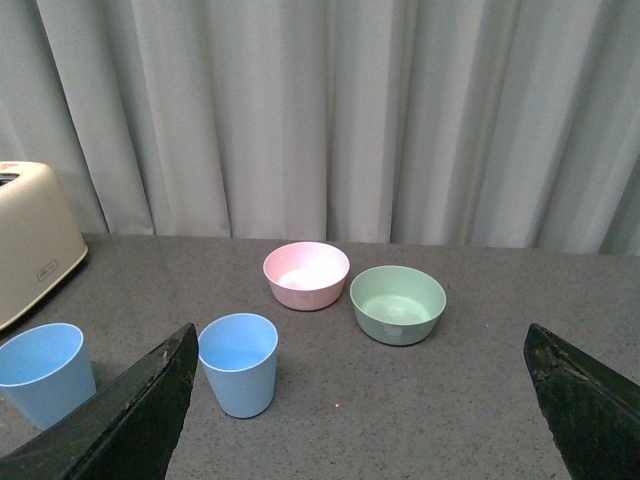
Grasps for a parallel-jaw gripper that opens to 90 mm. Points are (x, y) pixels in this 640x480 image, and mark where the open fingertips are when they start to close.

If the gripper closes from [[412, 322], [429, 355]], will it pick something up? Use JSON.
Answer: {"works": true}

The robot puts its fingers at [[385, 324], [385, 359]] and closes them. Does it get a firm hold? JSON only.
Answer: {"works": true}

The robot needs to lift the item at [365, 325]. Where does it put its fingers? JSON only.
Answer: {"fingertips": [[354, 317], [388, 353]]}

